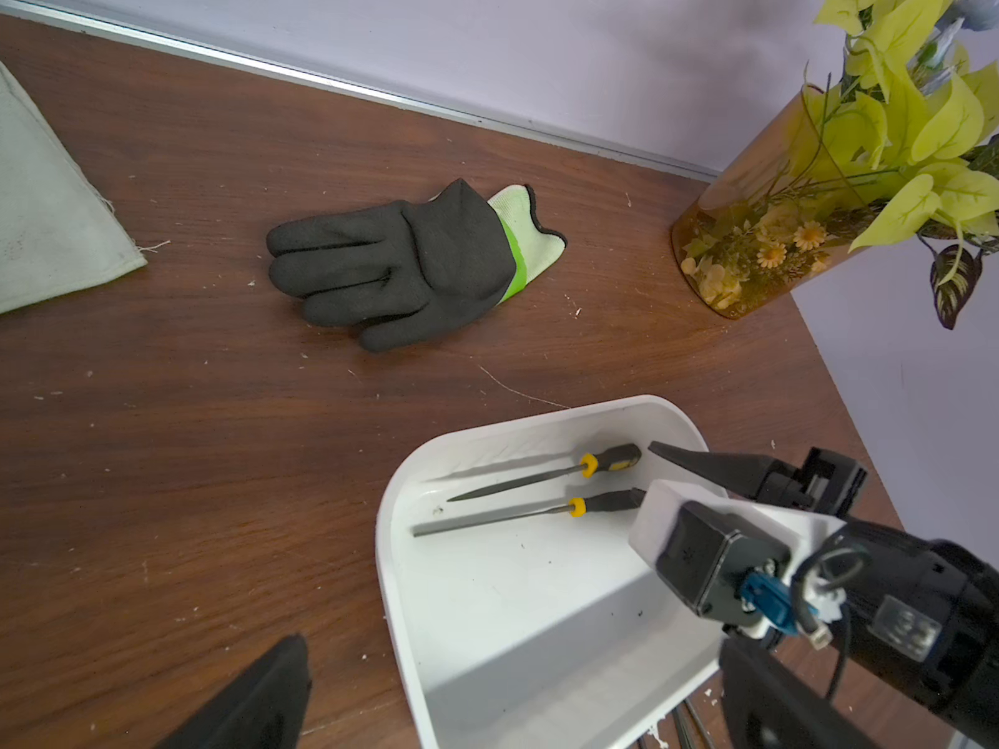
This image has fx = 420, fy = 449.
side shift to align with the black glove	left by 0.075 m
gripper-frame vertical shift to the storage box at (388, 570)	down by 0.052 m
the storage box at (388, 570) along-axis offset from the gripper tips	0.069 m
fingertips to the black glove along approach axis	0.241 m
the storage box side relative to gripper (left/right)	left
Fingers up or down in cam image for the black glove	up
